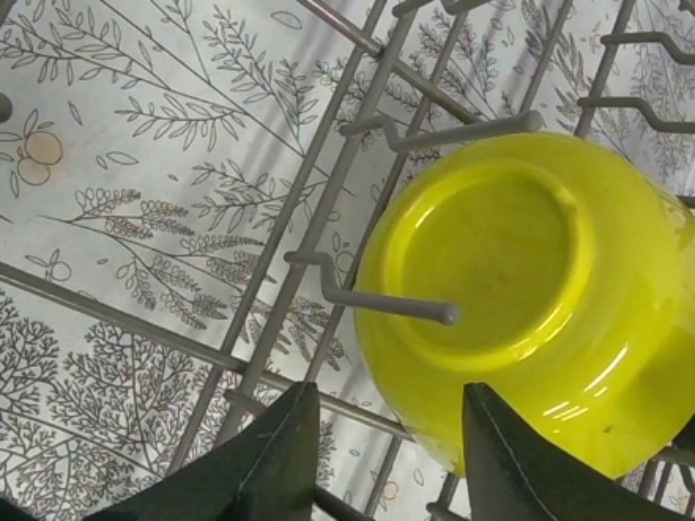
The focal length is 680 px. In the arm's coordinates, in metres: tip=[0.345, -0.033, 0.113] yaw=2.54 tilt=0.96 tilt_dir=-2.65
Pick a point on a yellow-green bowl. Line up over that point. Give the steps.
Yellow-green bowl: pixel (531, 233)
Spot straight below the gripper: (232, 341)
Error right in the picture ≈ 0.045 m
Error up in the picture ≈ 0.035 m
Picture right, in the arm's axes = (cos(yaw), sin(yaw)) = (cos(2.54), sin(2.54)) = (-0.824, 0.566)
Picture up, in the arm's axes = (-sin(yaw), cos(yaw)) = (-0.566, -0.824)
Move = error right × picture right + error up × picture up = 0.045 × (-0.824, 0.566) + 0.035 × (-0.566, -0.824) = (-0.057, -0.003) m
Goal = tip + move = (0.345, -0.033) + (-0.057, -0.003) = (0.288, -0.036) m
Distance to move = √((-0.057)² + (-0.003)²) = 0.057 m
Lined up to begin with (within 0.02 m)? 0.057 ≥ 0.02, so no
